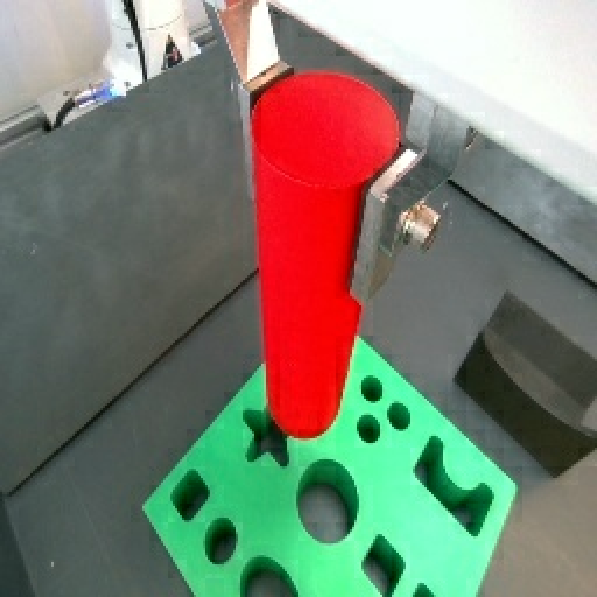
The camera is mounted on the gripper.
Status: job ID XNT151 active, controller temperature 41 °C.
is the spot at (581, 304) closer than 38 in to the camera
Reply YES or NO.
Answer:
YES.
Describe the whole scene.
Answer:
A metal gripper holds a long red cylinder upright above a green board with holes of various shapes. The board rests on a dark grey surface next to a dark grey wall, with a dark block off to the right. Part of some white equipment shows in the upper left.
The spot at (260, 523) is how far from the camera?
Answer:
Maybe 11.8 in.
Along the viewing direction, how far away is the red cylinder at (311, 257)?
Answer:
It's about 5.1 in away.
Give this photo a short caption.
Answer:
Gripper holding a red cylinder
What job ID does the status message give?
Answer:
The job ID is XNT151.
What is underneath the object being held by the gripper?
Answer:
A green board with cut-out holes is underneath it.
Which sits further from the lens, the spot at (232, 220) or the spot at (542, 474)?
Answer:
The spot at (232, 220) is the farther one.
